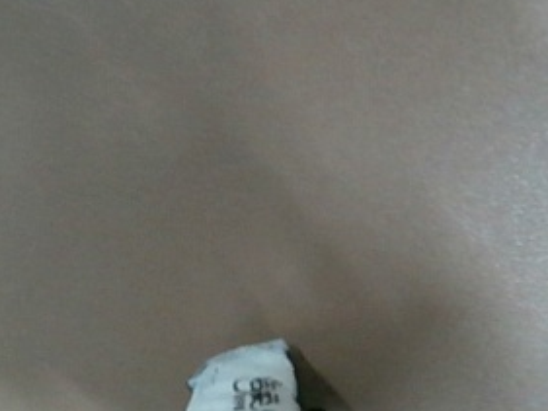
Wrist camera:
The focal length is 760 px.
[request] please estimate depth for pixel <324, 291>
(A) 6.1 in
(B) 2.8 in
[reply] (A) 6.1 in
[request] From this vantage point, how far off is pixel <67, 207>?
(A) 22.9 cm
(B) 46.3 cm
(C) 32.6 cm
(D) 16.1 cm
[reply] (D) 16.1 cm
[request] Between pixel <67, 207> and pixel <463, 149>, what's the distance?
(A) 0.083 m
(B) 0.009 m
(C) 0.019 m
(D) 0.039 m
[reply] (A) 0.083 m
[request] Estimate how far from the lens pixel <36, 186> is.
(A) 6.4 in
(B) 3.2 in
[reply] (A) 6.4 in
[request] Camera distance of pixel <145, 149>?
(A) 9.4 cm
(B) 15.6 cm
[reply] (B) 15.6 cm
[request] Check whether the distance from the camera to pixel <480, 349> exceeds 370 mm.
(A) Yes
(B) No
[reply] (B) No
